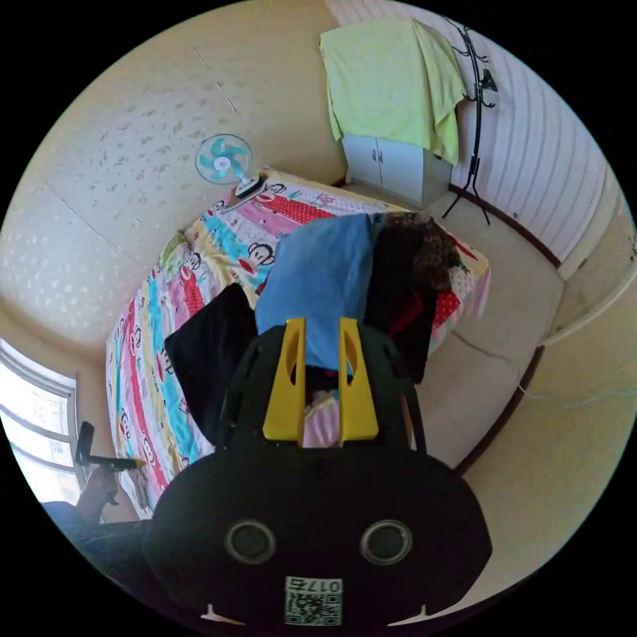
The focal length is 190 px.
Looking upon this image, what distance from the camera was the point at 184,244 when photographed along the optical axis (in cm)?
101.7

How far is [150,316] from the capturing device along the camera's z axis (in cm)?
89.5

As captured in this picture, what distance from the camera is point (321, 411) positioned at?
1.548ft

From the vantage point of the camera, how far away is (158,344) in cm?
77.1

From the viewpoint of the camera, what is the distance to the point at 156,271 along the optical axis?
1.083 m

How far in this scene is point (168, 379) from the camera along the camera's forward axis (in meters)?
0.673

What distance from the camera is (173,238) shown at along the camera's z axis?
1.061 metres

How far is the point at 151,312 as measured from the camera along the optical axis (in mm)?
908

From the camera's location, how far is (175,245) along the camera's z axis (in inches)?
40.53
